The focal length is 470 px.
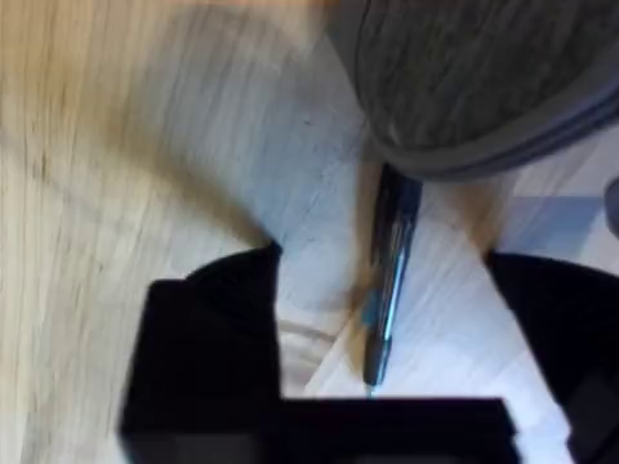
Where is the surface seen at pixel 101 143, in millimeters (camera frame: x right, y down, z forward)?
(-78, -33, 172)

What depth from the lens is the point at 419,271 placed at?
216 mm

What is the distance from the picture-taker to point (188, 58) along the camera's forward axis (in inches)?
6.19

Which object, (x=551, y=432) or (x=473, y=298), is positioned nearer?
(x=473, y=298)

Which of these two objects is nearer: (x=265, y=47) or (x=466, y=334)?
(x=265, y=47)

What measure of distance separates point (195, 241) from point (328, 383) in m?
0.114

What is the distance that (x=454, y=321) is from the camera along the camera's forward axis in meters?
0.236

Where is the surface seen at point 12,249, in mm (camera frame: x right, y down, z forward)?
(-129, 8, 195)

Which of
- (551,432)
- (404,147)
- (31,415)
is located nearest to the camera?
(404,147)

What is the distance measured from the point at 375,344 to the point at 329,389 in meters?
0.047

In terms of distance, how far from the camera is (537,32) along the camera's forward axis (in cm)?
8.5

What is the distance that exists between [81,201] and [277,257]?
0.083 metres

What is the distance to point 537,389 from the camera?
0.884 ft

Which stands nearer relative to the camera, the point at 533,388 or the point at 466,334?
the point at 466,334

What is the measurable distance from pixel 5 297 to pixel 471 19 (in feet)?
0.720

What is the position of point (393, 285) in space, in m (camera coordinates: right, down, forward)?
(0.037, 0.024, 0.213)

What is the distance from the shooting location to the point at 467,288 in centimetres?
22.4

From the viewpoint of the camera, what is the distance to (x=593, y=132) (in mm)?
84

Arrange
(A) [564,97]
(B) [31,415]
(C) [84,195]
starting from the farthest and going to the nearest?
(B) [31,415] → (C) [84,195] → (A) [564,97]

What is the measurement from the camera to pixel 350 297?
0.222 m

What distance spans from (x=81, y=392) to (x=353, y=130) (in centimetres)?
20.3

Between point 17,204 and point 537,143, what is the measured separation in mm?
186

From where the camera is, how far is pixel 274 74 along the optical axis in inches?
6.39
